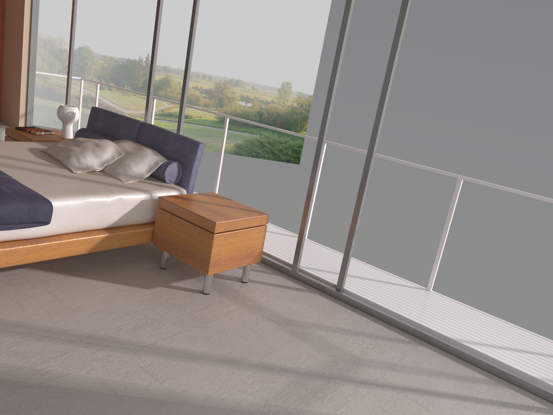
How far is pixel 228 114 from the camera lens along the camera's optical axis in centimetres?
2387

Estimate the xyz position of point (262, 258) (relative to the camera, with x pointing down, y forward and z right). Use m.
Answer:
(0.44, 4.19, -0.13)

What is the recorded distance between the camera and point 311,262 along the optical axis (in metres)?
4.23

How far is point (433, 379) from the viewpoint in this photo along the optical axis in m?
2.87

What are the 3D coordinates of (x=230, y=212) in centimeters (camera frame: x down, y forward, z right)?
(3, 351, -34)

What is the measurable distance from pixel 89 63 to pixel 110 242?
2122 centimetres

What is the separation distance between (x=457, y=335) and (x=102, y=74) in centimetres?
2228

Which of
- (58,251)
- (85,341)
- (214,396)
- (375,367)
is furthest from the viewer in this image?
(58,251)

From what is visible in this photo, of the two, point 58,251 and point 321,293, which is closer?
point 58,251

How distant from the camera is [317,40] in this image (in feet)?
77.7

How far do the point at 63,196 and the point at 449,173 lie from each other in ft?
9.51

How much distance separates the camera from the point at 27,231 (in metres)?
2.97

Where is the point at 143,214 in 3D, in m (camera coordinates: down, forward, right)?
(0.05, 3.63, -1.00)

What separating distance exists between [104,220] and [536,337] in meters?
3.26

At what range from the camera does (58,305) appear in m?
2.91

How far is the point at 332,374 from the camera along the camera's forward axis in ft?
8.95

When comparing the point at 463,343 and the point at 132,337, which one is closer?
the point at 132,337

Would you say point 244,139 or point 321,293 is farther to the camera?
point 244,139

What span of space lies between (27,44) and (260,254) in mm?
4965

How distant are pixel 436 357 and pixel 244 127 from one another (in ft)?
71.6

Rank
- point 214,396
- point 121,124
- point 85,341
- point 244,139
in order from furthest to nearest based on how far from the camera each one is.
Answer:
point 244,139, point 121,124, point 85,341, point 214,396

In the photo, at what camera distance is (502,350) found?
10.6 ft

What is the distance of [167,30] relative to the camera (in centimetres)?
2228
